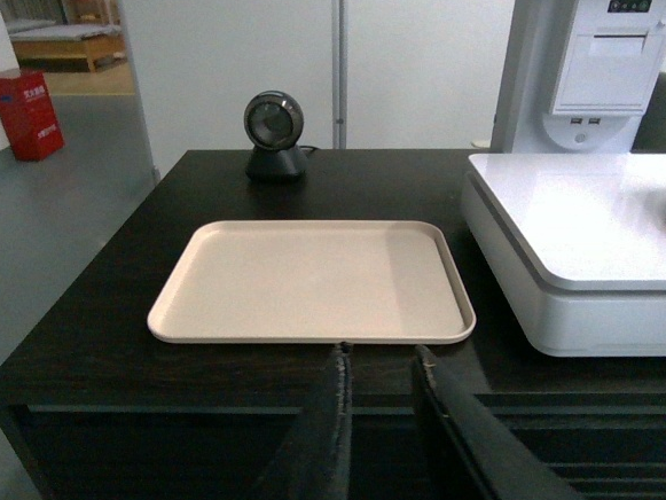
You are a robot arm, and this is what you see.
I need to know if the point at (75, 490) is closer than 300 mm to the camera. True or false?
false
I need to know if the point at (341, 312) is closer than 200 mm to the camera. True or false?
false
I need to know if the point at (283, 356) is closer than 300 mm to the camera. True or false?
false
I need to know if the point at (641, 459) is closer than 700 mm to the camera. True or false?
true
